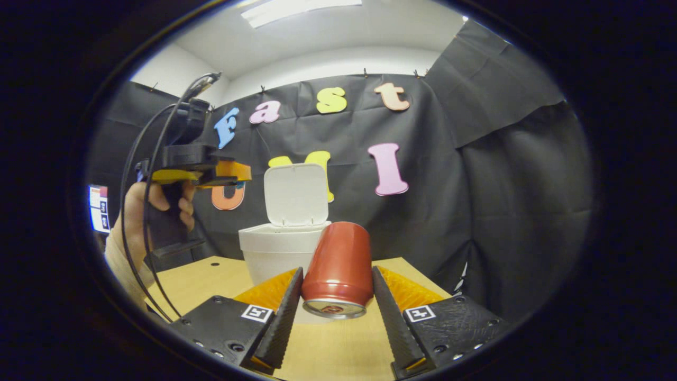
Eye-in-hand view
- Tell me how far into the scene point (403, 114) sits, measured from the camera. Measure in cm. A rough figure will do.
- 82 centimeters
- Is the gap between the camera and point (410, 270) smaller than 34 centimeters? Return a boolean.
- False
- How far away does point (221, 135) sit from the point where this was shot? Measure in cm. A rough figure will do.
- 93 centimeters
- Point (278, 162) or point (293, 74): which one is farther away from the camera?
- Point (293, 74)
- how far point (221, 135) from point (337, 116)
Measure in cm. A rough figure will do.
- 84 centimeters
